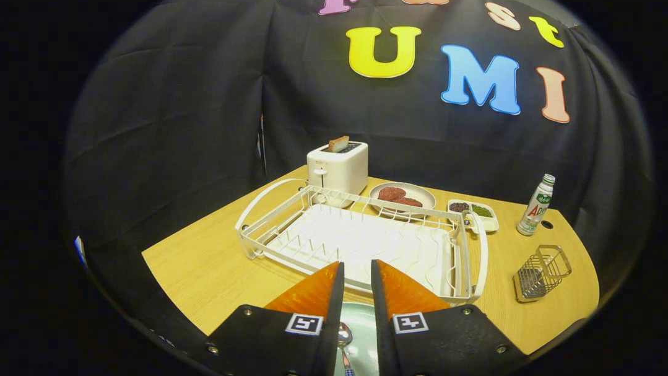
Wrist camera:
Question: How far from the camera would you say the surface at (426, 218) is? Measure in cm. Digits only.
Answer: 50.5

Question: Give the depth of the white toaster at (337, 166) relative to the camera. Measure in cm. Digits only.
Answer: 50.5

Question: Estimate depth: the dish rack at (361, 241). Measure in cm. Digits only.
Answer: 43.8

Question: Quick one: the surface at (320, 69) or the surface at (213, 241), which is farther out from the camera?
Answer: surface at (320, 69)

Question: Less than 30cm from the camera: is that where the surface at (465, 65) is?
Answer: no

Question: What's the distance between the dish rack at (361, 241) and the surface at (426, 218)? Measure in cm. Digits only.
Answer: 20.6

